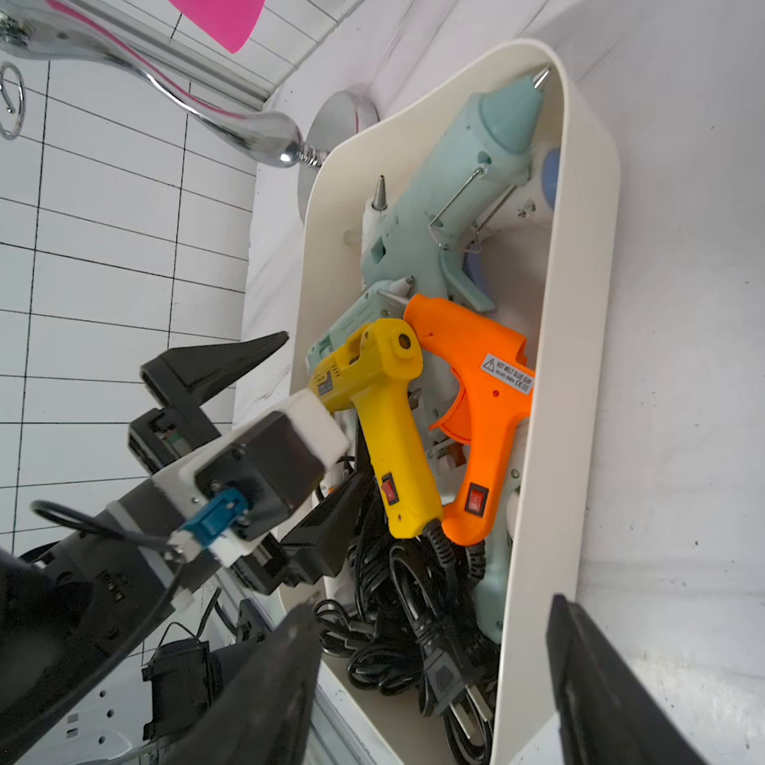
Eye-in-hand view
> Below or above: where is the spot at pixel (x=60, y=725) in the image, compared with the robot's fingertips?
Below
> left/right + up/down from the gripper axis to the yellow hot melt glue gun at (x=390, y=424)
2.4 cm to the left and 2.3 cm down
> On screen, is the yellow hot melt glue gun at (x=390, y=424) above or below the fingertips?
Above
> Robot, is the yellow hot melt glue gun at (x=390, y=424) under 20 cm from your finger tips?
Yes
